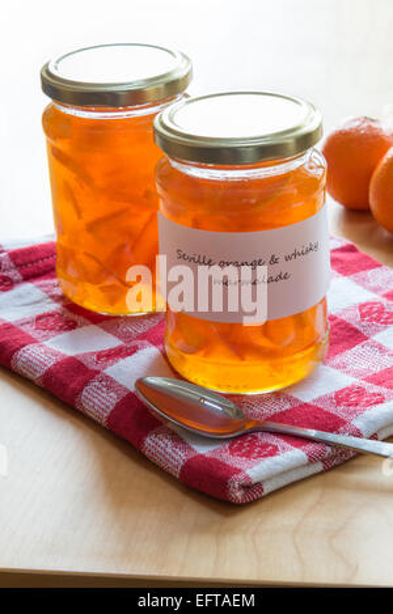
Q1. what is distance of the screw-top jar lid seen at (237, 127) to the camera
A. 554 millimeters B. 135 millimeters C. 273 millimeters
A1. A

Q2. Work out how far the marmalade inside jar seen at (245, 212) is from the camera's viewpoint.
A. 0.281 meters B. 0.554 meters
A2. B

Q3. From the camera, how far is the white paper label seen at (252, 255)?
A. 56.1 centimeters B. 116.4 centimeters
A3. A

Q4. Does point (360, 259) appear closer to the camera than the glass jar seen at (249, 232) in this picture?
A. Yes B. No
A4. B

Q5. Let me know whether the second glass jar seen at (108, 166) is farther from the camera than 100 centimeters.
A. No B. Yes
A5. A

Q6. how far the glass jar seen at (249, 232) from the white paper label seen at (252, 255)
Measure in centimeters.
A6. 1.0 centimeters.

